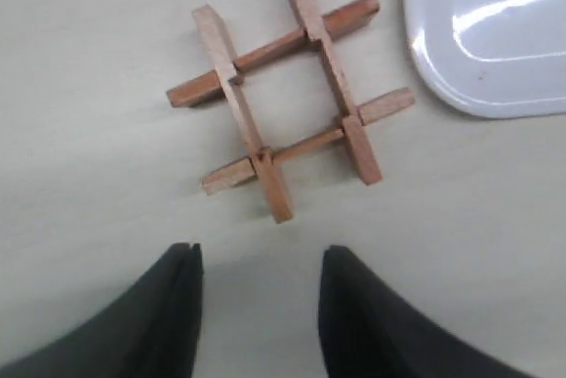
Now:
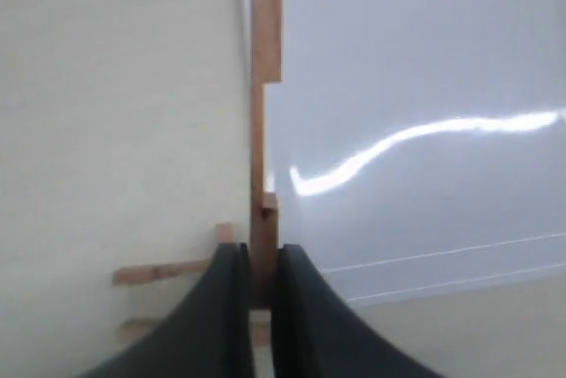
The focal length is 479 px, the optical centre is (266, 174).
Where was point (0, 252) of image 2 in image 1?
[13, 29]
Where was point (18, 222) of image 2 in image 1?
out of view
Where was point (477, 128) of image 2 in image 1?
out of view
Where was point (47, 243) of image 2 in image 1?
[73, 19]
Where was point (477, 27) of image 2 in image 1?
out of view
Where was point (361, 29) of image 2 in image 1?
out of view
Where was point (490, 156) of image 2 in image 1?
out of view
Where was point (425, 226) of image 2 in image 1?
out of view
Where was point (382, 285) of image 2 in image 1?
[550, 91]
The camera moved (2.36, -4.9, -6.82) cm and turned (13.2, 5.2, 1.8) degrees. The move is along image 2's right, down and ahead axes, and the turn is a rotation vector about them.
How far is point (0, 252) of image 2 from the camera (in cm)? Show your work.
Match in image 1: (13, 29)
Lens distortion: small
Without the rotation = (13, 29) rotated by (-13.2, -5.2, -1.8) degrees = (-37, 148)
Parallax in y = 148 - 252 = -104 px
Pixels from centre = 148 - 174 = -26 px
Depth = (focal length * move down - pixels from centre * move ahead) / parallax = (479 * (-4.9) - (-26) * (-6.82)) / (-104) = (-2347.1 - 177.32) / (-104) = -2524.42 / (-104) = 24.3 cm
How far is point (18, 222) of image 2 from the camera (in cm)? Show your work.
Match in image 1: out of view, so can't triangulate
Depth by eye ~ 25.0 cm
